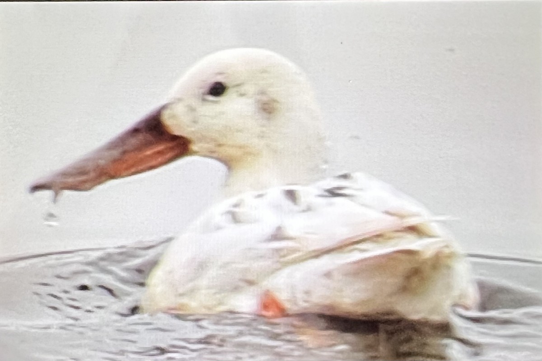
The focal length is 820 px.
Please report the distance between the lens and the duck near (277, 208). Approximately 40.7 centimetres.
